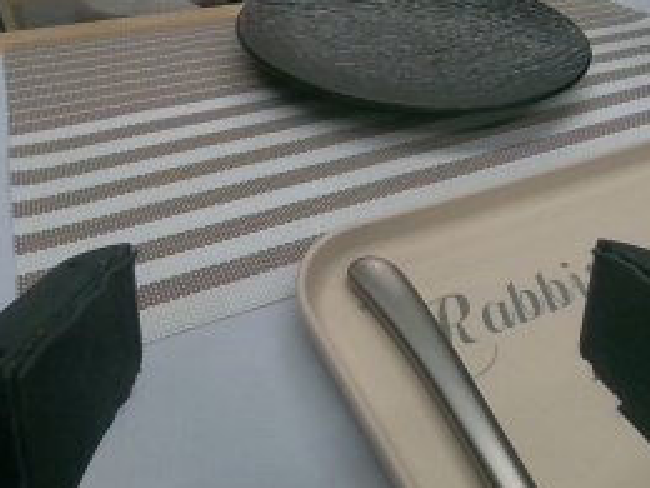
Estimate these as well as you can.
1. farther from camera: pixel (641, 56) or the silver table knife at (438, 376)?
From the camera's viewpoint, the farther of pixel (641, 56) and the silver table knife at (438, 376) is pixel (641, 56).
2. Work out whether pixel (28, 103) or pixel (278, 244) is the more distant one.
Of pixel (28, 103) and pixel (278, 244), the camera is farther from pixel (28, 103).
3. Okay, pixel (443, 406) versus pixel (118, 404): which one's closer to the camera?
When pixel (443, 406) and pixel (118, 404) are compared by distance to the camera, the closer is pixel (118, 404).
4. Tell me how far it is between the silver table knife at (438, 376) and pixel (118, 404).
The straight-line distance between the silver table knife at (438, 376) and pixel (118, 404) is 10.3 centimetres.
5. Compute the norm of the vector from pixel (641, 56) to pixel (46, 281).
The distance separating pixel (641, 56) and pixel (46, 281) is roughly 40.0 centimetres.
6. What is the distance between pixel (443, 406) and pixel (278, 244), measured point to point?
A string stretched from pixel (443, 406) to pixel (278, 244) would measure 8.9 centimetres.
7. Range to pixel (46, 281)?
The z-distance from the camera to pixel (46, 281) is 8.1 centimetres.
